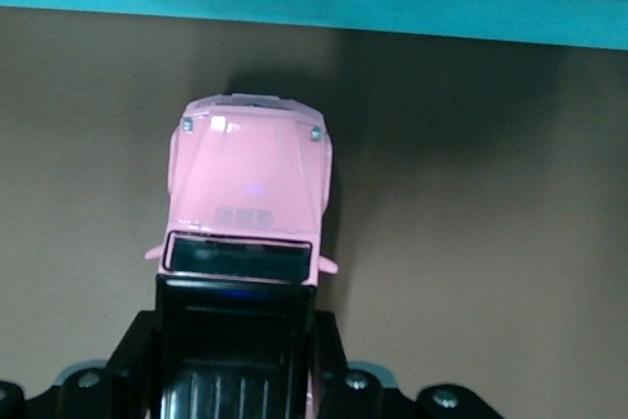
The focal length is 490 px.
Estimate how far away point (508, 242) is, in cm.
20.0
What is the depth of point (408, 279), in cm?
20.2
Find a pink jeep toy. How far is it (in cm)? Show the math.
Position in the image: (251, 156)
Opposite edges: (240, 279), (252, 96)
Apparent size = sqrt((252 - 240)^2 + (279 - 96)^2) = 183 px
Real size: about 5.8 cm
Distance from the camera = focal length * real size / apparent size = 490 * 5.8 / 183 = 15.5 cm
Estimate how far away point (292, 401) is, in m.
0.14
